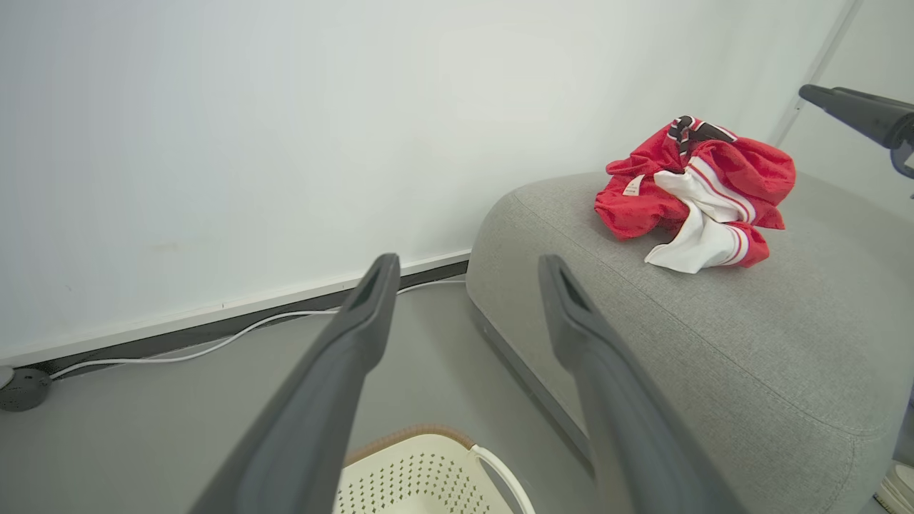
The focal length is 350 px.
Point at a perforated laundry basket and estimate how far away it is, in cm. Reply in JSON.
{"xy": [414, 473], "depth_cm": 40.7}
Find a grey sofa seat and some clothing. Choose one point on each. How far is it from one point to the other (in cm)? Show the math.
Grey sofa seat: pixel (772, 345), depth ≈ 32.1 cm
Clothing: pixel (702, 183), depth ≈ 38.0 cm
Offset in the image plane ≈ 16.8 cm
Depth offset = 38.0 − 32.1 = 5.9 cm
Distance = √(offset in the image plane² + depth offset²) = √(16.8² + 5.9²) = 17.8 cm
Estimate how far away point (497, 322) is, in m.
0.57
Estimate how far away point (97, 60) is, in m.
0.33
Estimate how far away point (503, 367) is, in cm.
63.6
